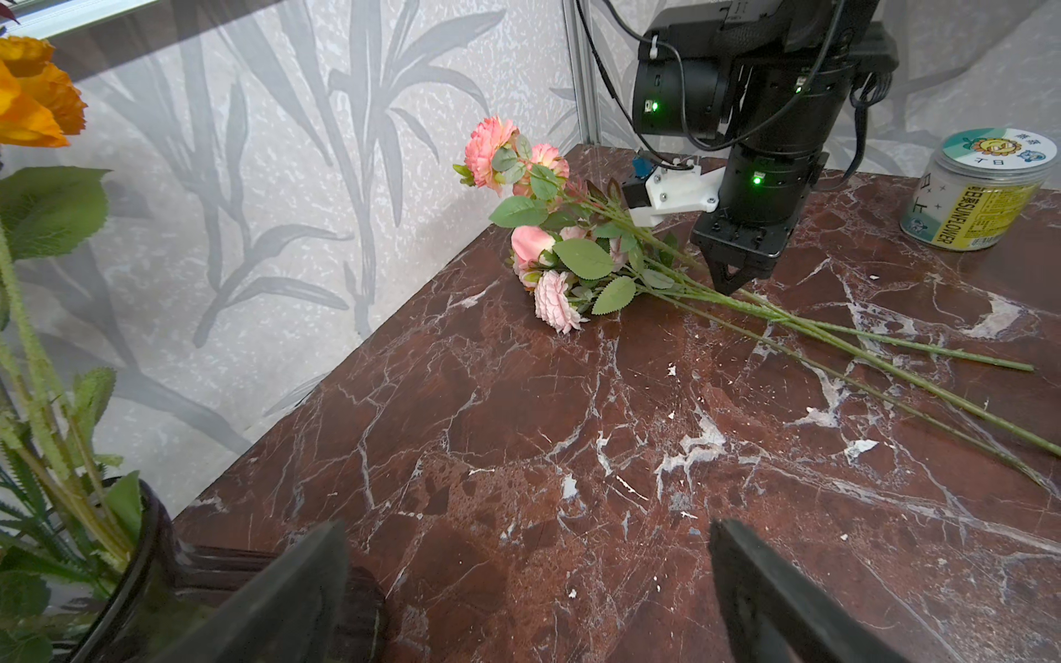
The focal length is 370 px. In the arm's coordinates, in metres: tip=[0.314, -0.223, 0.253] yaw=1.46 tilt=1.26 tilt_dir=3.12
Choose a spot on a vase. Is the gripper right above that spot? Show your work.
Vase: pixel (178, 578)
Going straight down, the gripper lands at: (616, 653)
Gap right in the image ≈ -0.206 m
Gap up in the image ≈ 0.017 m
Image right, in the arm's axes = (cos(yaw), sin(yaw)) = (cos(1.46), sin(1.46)) = (0.111, 0.994)
Image up, in the arm's axes = (-sin(yaw), cos(yaw)) = (-0.994, 0.111)
Move = gap right · image right + gap up · image up = -0.206 · (0.111, 0.994) + 0.017 · (-0.994, 0.111) = (-0.040, -0.203) m
Goal = tip + move = (0.314, -0.223) + (-0.040, -0.203) = (0.274, -0.426) m
Distance to move = √((-0.040)² + (-0.203)²) = 0.207 m
Lined up (within 0.02 m)? 0.207 ≥ 0.02, so no
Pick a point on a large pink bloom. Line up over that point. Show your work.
Large pink bloom: pixel (495, 132)
Going straight down, the gripper lands at: (616, 653)
Gap right in the image ≈ -0.048 m
Gap up in the image ≈ 0.401 m
Image right, in the arm's axes = (cos(yaw), sin(yaw)) = (cos(1.46), sin(1.46)) = (0.111, 0.994)
Image up, in the arm's axes = (-sin(yaw), cos(yaw)) = (-0.994, 0.111)
Move = gap right · image right + gap up · image up = -0.048 · (0.111, 0.994) + 0.401 · (-0.994, 0.111) = (-0.404, -0.003) m
Goal = tip + move = (0.314, -0.223) + (-0.404, -0.003) = (-0.090, -0.226) m
Distance to move = √((-0.404)² + (-0.003)²) = 0.404 m
Lined up before moving (within 0.02 m)? 0.404 ≥ 0.02, so no
